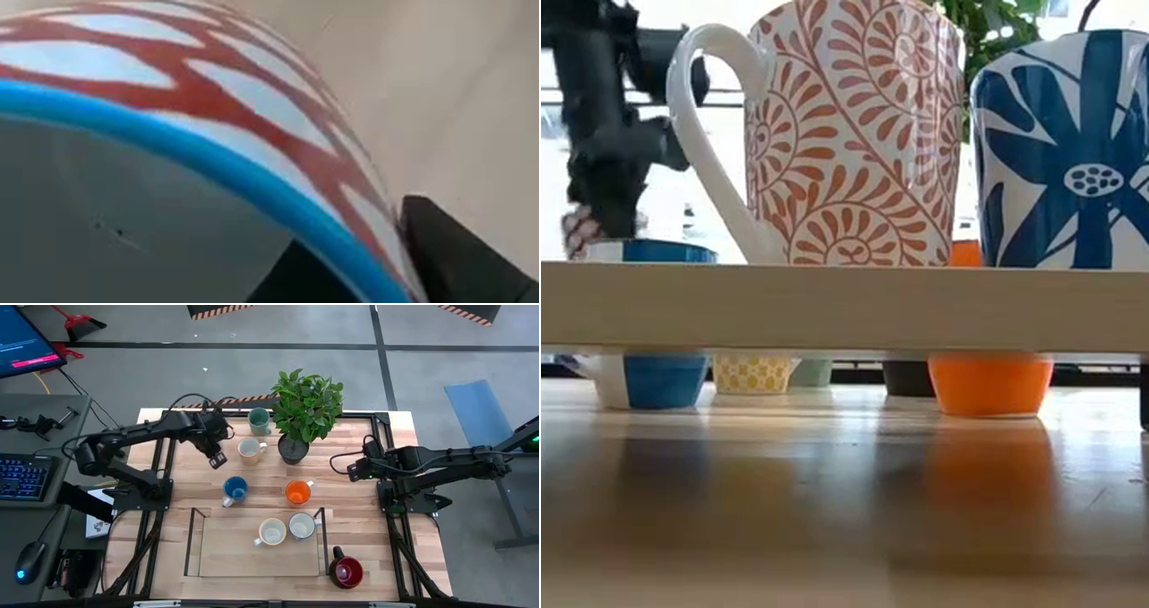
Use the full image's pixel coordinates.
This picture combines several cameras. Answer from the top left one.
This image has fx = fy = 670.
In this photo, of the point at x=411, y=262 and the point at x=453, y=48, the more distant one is the point at x=453, y=48.
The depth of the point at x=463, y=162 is 22.1 centimeters.
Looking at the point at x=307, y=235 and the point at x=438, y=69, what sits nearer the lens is the point at x=307, y=235.
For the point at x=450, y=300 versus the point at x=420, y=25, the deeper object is the point at x=420, y=25.
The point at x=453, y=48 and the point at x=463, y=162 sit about 3.8 centimeters from each other.
